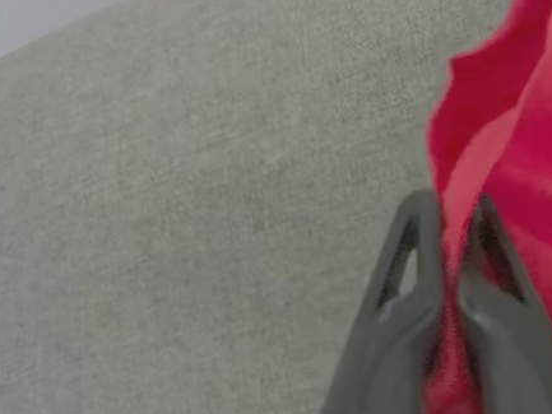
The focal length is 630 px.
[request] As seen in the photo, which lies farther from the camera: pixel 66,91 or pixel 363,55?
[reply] pixel 66,91
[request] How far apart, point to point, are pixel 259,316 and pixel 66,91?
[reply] around 137 mm
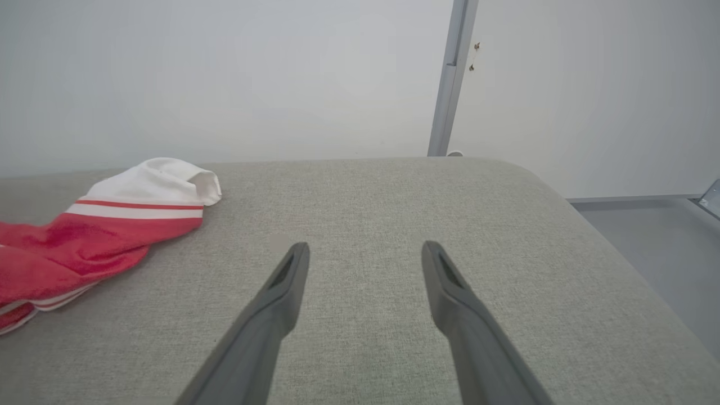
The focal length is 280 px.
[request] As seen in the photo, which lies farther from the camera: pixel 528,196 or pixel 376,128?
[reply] pixel 376,128
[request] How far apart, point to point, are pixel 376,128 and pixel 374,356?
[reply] around 448 mm
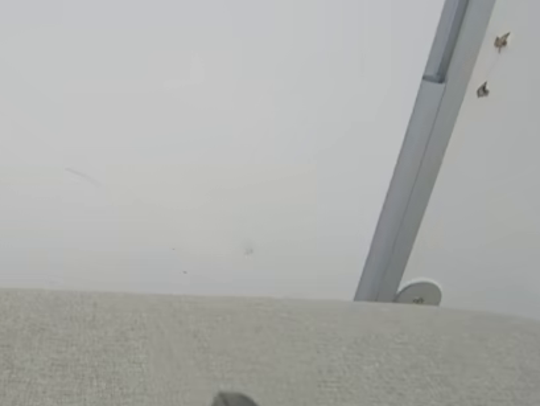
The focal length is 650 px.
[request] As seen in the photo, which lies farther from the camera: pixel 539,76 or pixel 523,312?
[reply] pixel 523,312
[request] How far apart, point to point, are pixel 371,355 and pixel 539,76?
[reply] around 357 mm
